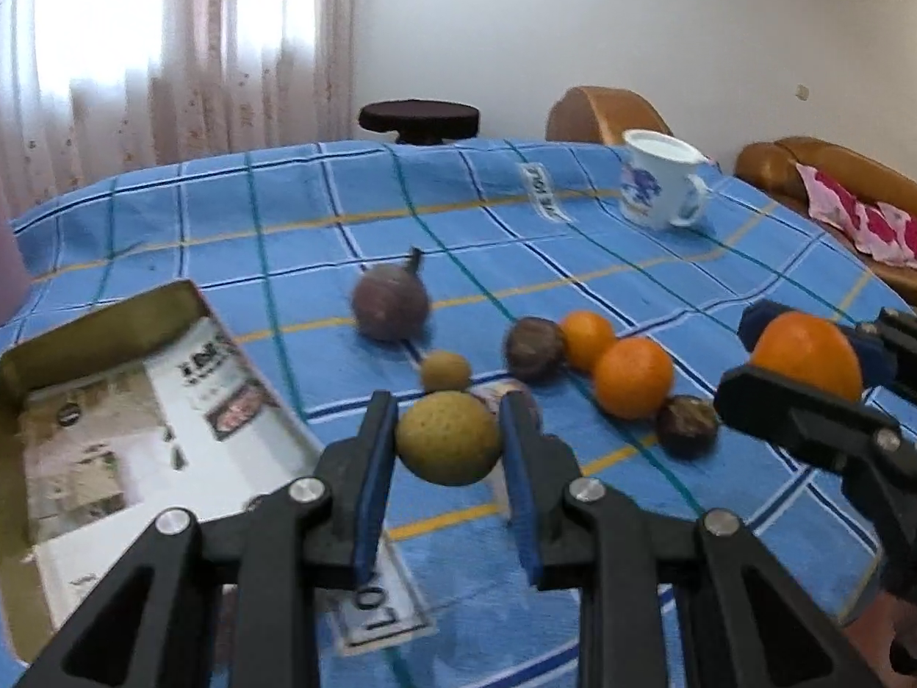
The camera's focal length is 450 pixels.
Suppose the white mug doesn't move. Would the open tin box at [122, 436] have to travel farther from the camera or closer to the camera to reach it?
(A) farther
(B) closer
(A)
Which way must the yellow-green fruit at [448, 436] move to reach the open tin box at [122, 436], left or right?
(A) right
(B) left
(B)
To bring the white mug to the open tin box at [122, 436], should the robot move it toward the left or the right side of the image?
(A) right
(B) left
(B)
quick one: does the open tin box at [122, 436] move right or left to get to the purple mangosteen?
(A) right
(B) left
(A)
